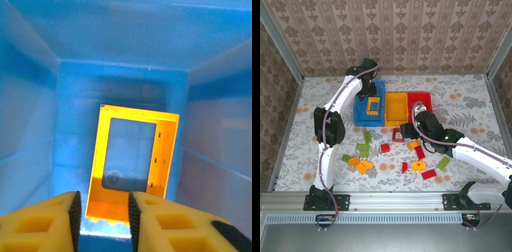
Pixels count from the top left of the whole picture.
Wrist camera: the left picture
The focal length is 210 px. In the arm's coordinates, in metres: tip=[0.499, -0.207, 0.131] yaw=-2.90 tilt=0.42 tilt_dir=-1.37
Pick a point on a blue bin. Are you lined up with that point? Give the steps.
Blue bin: at (15, 132)
Going straight down, the gripper lands at: (102, 159)
Error right in the image ≈ -0.052 m
Error up in the image ≈ 0.031 m
Image right, in the arm's axes = (cos(yaw), sin(yaw)) = (cos(-2.90), sin(-2.90)) = (-0.971, -0.239)
Image up, in the arm's axes = (-sin(yaw), cos(yaw)) = (0.239, -0.971)
Move = error right × image right + error up × image up = -0.052 × (-0.971, -0.239) + 0.031 × (0.239, -0.971) = (0.058, -0.018) m
New position = tip + move = (0.499, -0.207) + (0.058, -0.018) = (0.557, -0.225) m
Length of the move = √(0.058² + (-0.018)²) = 0.061 m
Lined up (within 0.02 m)? 0.061 ≥ 0.02, so no
